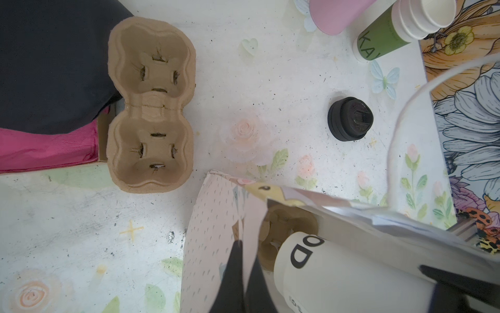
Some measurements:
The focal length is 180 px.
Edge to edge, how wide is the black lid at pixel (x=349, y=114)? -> 9.4 centimetres.
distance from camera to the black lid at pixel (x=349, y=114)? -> 36.3 centimetres.
